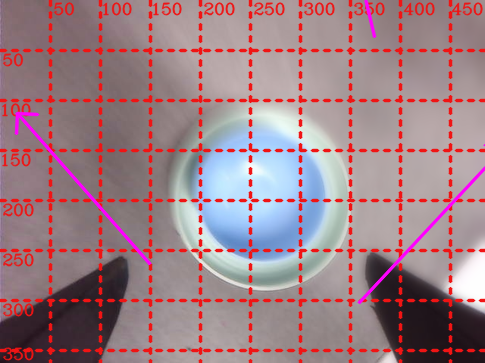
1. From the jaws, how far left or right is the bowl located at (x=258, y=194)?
Right by 1.0 centimeters.
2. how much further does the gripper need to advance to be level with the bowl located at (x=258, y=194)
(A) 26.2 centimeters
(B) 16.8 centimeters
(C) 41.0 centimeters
A
